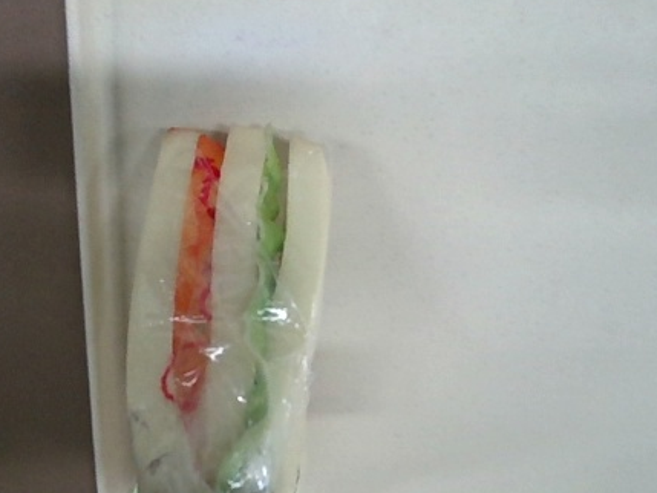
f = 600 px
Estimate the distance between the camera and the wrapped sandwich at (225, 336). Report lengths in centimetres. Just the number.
14.1
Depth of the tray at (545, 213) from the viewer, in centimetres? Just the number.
21.5
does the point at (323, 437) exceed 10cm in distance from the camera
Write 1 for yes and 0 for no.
1
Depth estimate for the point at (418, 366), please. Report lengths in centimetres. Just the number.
23.0
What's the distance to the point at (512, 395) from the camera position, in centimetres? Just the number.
23.9
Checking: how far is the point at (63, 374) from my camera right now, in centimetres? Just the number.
21.9
